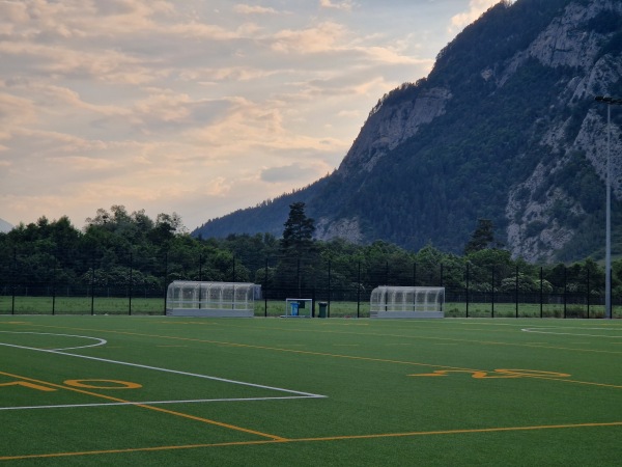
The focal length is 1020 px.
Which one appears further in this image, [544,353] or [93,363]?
[544,353]

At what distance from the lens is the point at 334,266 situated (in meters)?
72.6

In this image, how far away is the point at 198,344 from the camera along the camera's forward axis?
27.2 metres

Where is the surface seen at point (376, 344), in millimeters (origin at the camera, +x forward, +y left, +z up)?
(29109, -1887, -3165)

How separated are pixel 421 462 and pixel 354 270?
59.0 metres

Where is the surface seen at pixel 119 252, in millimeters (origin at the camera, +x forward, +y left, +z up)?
(76188, 14352, -1439)

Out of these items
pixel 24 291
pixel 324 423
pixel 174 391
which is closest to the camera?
pixel 324 423

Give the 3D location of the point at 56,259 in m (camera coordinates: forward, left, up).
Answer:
(63.69, 15.96, -1.66)

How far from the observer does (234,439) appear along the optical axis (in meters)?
10.5

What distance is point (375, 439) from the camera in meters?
10.8

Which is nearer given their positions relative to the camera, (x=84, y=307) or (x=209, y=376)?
(x=209, y=376)

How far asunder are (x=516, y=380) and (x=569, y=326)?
31883 millimetres

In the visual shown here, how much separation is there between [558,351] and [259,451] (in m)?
18.9

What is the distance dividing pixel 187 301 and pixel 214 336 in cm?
2219

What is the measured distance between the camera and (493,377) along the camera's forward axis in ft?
60.4

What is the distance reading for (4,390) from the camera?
14398 millimetres

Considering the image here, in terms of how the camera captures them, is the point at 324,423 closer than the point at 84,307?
Yes

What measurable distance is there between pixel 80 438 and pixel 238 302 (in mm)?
44078

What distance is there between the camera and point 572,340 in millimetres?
33312

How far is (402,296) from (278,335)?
87.5ft

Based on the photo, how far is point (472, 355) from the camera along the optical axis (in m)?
24.7

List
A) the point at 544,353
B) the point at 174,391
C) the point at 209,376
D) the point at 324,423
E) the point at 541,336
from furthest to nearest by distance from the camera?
the point at 541,336
the point at 544,353
the point at 209,376
the point at 174,391
the point at 324,423

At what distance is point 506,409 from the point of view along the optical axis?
44.4 feet
